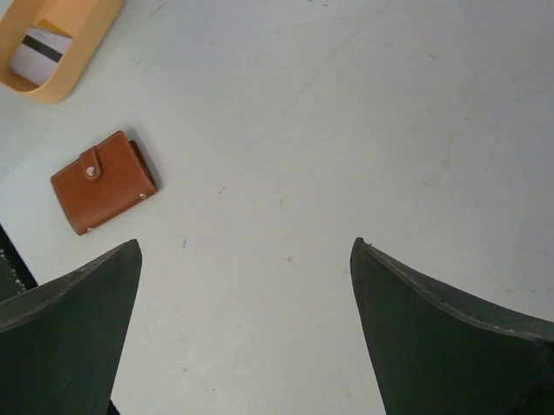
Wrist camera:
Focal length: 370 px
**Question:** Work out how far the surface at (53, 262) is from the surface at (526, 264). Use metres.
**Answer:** Around 0.502 metres.

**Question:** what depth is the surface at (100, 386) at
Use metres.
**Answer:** Estimated at 0.105 metres.

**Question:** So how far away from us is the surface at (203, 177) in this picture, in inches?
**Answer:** That's 16.2 inches.

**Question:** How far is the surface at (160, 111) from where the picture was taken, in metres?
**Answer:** About 0.425 metres.

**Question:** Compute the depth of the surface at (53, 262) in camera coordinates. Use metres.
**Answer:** Approximately 0.413 metres.

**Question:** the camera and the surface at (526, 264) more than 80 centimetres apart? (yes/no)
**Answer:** No

